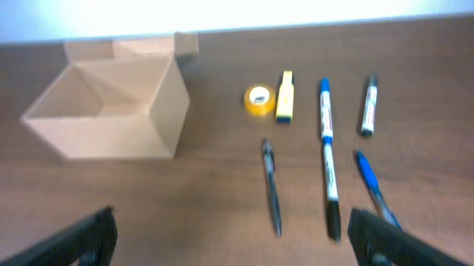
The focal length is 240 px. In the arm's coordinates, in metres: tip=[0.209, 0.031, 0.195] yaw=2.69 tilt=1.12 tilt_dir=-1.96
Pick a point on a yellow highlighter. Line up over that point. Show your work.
Yellow highlighter: pixel (286, 87)
Spot straight below the gripper: below the image
Offset right in the image ≈ 0.063 m
Offset up in the image ≈ 0.295 m
Image right, in the arm's axes = (cos(yaw), sin(yaw)) = (cos(2.69), sin(2.69)) = (-0.900, 0.436)
Image up, in the arm's axes = (-sin(yaw), cos(yaw)) = (-0.436, -0.900)
Move = offset right * image right + offset up * image up = 0.063 * (-0.900, 0.436) + 0.295 * (-0.436, -0.900) = (-0.185, -0.238) m
Goal = tip + move = (0.209, 0.031) + (-0.185, -0.238) = (0.024, -0.207) m
Distance to move = sqrt((-0.185)^2 + (-0.238)^2) = 0.301 m
Lined up before moving (within 0.02 m)? 0.301 >= 0.02, so no
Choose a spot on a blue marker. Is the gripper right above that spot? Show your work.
Blue marker: pixel (326, 120)
Spot straight below the gripper: below the image
Offset right in the image ≈ 0.113 m
Offset up in the image ≈ 0.212 m
Image right, in the arm's axes = (cos(yaw), sin(yaw)) = (cos(2.69), sin(2.69)) = (-0.900, 0.436)
Image up, in the arm's axes = (-sin(yaw), cos(yaw)) = (-0.436, -0.900)
Move = offset right * image right + offset up * image up = 0.113 * (-0.900, 0.436) + 0.212 * (-0.436, -0.900) = (-0.194, -0.142) m
Goal = tip + move = (0.209, 0.031) + (-0.194, -0.142) = (0.015, -0.111) m
Distance to move = sqrt((-0.194)^2 + (-0.142)^2) = 0.240 m
Lined up (within 0.02 m)? 0.240 >= 0.02, so no
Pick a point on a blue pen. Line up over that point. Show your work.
Blue pen: pixel (364, 166)
Spot straight below the gripper: below the image
Offset right in the image ≈ 0.144 m
Offset up in the image ≈ 0.133 m
Image right, in the arm's axes = (cos(yaw), sin(yaw)) = (cos(2.69), sin(2.69)) = (-0.900, 0.436)
Image up, in the arm's axes = (-sin(yaw), cos(yaw)) = (-0.436, -0.900)
Move = offset right * image right + offset up * image up = 0.144 * (-0.900, 0.436) + 0.133 * (-0.436, -0.900) = (-0.188, -0.057) m
Goal = tip + move = (0.209, 0.031) + (-0.188, -0.057) = (0.021, -0.026) m
Distance to move = sqrt((-0.188)^2 + (-0.057)^2) = 0.196 m
Lined up before moving (within 0.02 m)? 0.196 >= 0.02, so no
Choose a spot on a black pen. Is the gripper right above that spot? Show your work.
Black pen: pixel (267, 151)
Spot straight below the gripper: below the image
Offset right in the image ≈ 0.020 m
Offset up in the image ≈ 0.169 m
Image right, in the arm's axes = (cos(yaw), sin(yaw)) = (cos(2.69), sin(2.69)) = (-0.900, 0.436)
Image up, in the arm's axes = (-sin(yaw), cos(yaw)) = (-0.436, -0.900)
Move = offset right * image right + offset up * image up = 0.020 * (-0.900, 0.436) + 0.169 * (-0.436, -0.900) = (-0.092, -0.143) m
Goal = tip + move = (0.209, 0.031) + (-0.092, -0.143) = (0.117, -0.112) m
Distance to move = sqrt((-0.092)^2 + (-0.143)^2) = 0.170 m
Lined up (within 0.02 m)? 0.170 >= 0.02, so no
